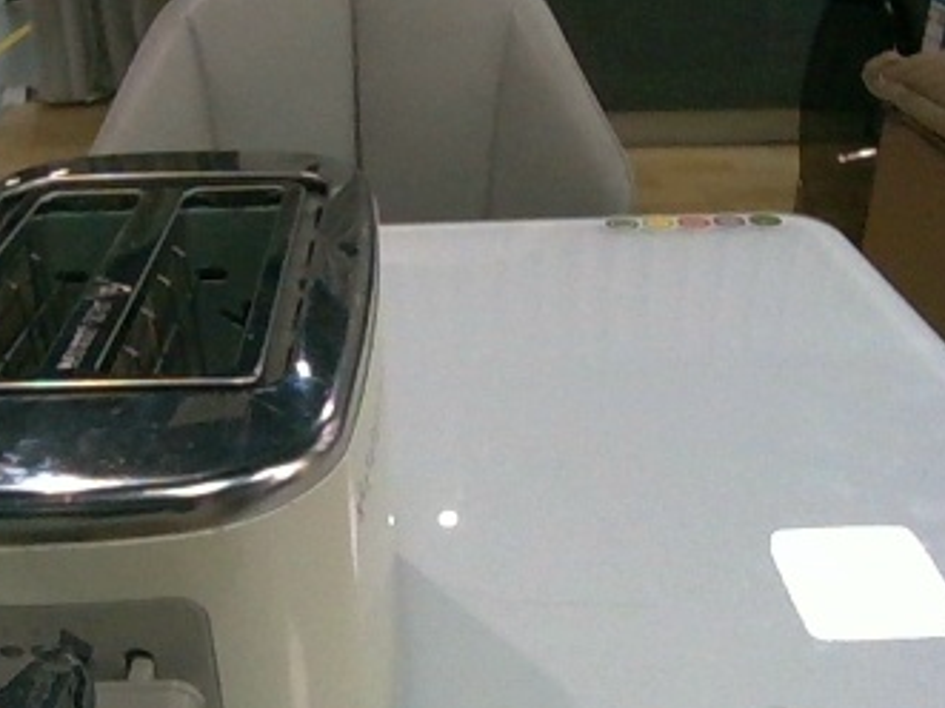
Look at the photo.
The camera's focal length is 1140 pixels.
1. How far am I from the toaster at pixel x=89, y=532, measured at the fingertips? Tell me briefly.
About 6.7 inches.
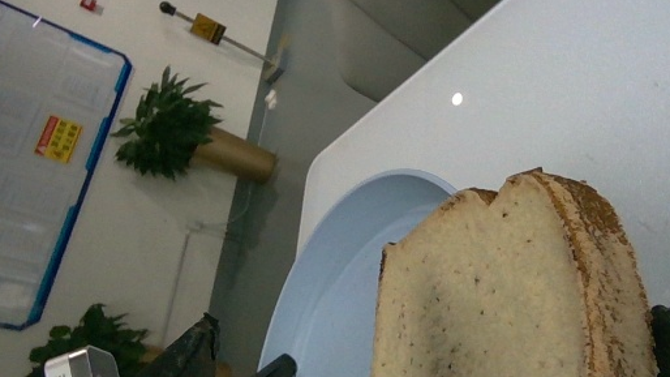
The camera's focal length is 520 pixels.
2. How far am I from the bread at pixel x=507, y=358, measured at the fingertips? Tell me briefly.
About 1.1 inches.
